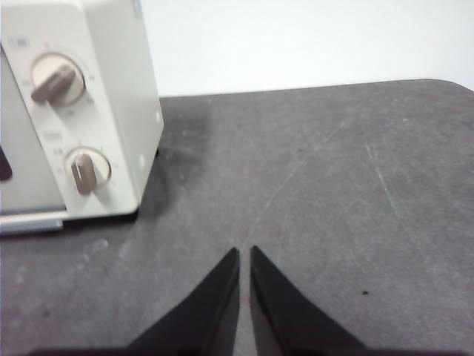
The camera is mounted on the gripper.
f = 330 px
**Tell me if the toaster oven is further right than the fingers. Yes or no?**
no

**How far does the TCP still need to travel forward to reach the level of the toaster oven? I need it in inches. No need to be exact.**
6

